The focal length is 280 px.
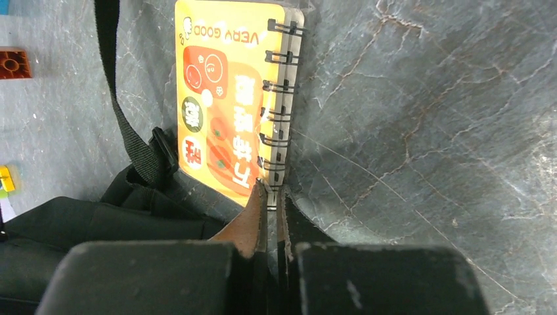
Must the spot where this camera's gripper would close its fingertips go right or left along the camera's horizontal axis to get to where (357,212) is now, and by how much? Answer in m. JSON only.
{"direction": "right", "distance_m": 0.040}

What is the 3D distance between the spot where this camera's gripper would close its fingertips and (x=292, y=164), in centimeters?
1.7

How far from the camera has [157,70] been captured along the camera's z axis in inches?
7.66

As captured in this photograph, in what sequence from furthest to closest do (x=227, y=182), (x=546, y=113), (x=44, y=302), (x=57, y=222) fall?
(x=57, y=222) > (x=227, y=182) > (x=546, y=113) > (x=44, y=302)

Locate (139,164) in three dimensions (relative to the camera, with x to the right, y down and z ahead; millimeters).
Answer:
(-93, 4, 192)

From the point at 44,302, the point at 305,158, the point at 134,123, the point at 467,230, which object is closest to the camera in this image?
the point at 44,302

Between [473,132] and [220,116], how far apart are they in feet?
0.380

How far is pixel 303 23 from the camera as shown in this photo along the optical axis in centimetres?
12.4

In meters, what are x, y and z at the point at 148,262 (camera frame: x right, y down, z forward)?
(-0.015, 0.012, 0.033)

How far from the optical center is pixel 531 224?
9.7 cm

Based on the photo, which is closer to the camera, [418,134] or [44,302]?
[44,302]

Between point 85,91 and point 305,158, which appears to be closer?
point 305,158

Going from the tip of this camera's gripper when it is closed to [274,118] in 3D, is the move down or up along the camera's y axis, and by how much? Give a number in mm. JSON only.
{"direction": "up", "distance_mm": 36}

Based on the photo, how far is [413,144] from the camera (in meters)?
0.112

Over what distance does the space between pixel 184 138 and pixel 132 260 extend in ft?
0.516

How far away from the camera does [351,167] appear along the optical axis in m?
0.131

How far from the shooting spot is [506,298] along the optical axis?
4.26 inches

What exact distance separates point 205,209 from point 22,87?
1.176 ft

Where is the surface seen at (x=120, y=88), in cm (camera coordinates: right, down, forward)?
(-12.7, -5.7, 23.0)

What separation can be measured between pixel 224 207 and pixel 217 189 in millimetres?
23

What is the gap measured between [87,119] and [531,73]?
33.5 centimetres

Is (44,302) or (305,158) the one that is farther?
(305,158)

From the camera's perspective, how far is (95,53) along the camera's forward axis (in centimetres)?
23.8

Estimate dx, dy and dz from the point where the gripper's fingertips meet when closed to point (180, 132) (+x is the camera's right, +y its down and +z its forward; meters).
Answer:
(-0.060, -0.033, 0.033)

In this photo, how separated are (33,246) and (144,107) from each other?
12.9 centimetres

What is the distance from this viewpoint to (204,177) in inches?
7.10

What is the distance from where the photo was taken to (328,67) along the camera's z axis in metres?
0.124
